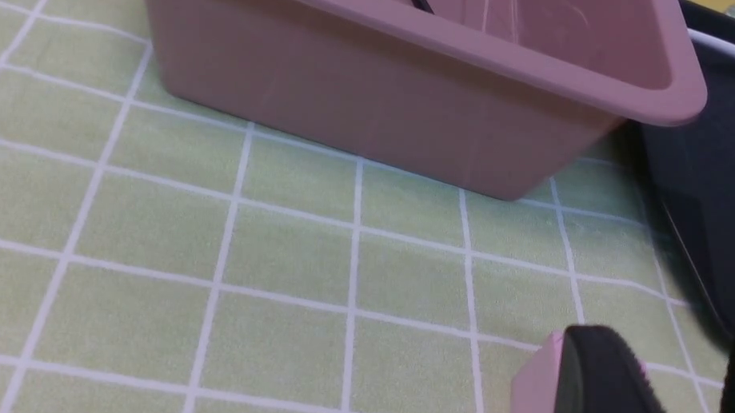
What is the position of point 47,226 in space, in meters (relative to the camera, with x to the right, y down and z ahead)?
(-0.103, 0.006, 0.239)

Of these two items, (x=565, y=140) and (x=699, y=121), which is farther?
(x=699, y=121)

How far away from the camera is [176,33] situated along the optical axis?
0.856ft

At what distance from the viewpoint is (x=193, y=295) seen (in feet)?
0.783

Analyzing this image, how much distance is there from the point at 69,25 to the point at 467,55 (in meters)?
0.175

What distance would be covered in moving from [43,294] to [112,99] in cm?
9.2

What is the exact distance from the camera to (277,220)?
270 millimetres

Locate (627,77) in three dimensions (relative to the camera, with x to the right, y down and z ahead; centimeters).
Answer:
(10.4, -5.2, 28.6)

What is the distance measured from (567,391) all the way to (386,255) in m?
0.172

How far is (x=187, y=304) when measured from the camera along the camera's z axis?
23.6 cm

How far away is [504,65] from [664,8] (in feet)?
0.341

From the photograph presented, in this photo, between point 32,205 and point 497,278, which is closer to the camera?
point 32,205

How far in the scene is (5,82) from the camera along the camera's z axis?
0.899 feet

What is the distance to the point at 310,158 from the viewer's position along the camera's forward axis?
298 millimetres

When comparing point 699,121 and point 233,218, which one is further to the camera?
point 699,121

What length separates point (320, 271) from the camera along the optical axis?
0.261 metres

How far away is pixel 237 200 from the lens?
0.271m

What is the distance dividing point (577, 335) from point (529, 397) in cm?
13.8

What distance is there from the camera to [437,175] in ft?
1.007

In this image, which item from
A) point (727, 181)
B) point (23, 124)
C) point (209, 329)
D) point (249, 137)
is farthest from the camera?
point (727, 181)

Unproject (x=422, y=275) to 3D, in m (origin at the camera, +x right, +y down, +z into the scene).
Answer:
(0.021, 0.027, 0.274)

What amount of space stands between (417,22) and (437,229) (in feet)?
0.309

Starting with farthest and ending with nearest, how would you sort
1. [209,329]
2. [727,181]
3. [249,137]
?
[727,181] > [249,137] > [209,329]
